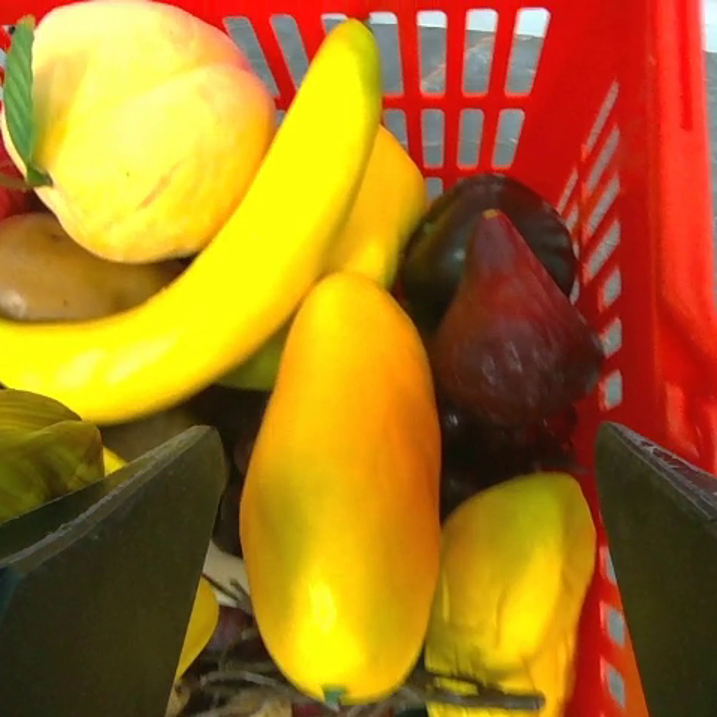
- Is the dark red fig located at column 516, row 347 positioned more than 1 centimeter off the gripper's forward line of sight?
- Yes.
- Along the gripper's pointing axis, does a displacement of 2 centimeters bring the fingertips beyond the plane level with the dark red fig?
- No.
